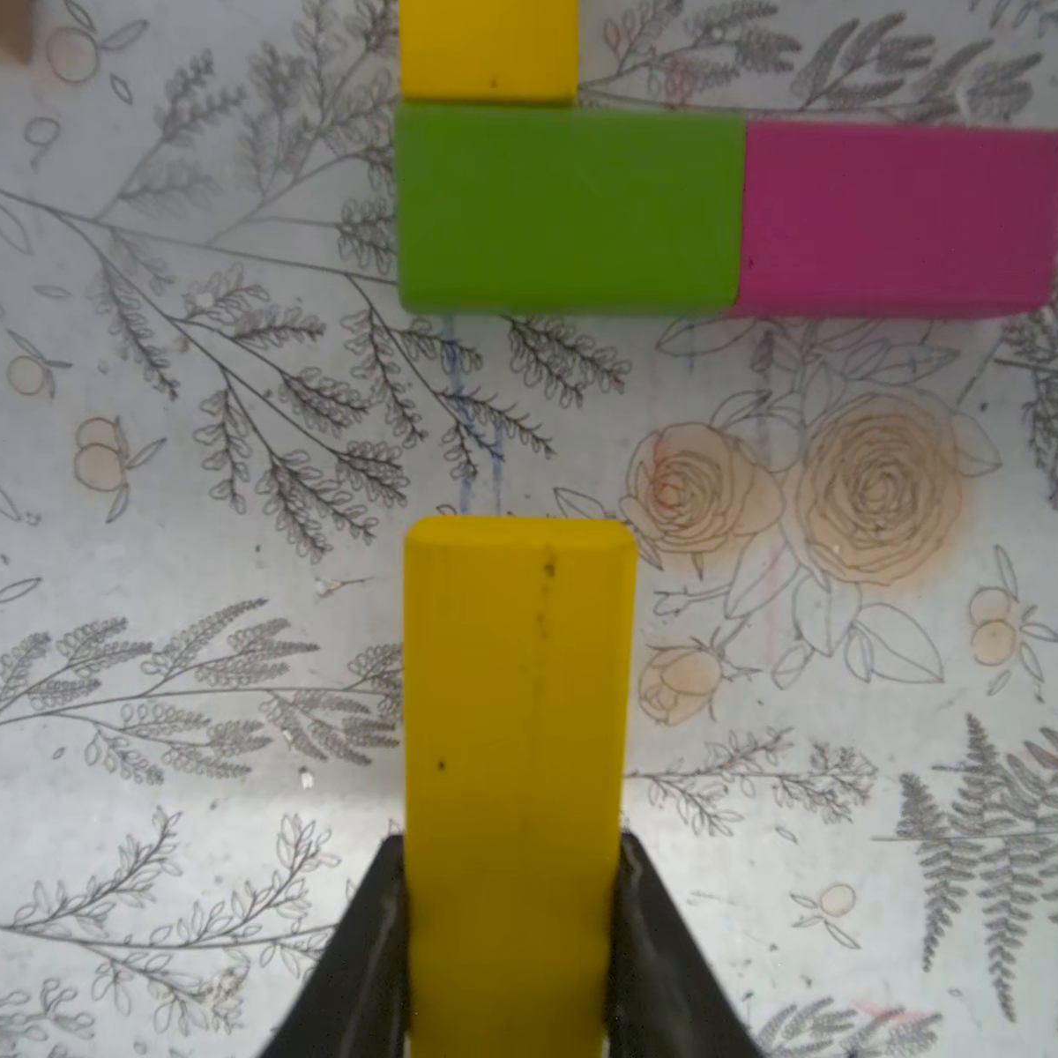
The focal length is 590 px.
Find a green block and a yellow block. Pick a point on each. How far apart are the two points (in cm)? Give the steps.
Green block: at (561, 211), depth ≈ 10.1 cm
Yellow block: at (502, 909), depth ≈ 8.1 cm
Gap in the image plane ≈ 9.9 cm
Depth gap = 10.1 − 8.1 = 2.0 cm
Straight-line distance = √(gap in the image plane² + depth gap²) = √(9.9² + 2.0²) = 10.1 cm
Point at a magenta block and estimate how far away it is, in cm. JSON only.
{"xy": [890, 218], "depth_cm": 10.5}
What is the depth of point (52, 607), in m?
0.120
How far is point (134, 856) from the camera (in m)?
0.129
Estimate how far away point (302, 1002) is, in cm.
6.3
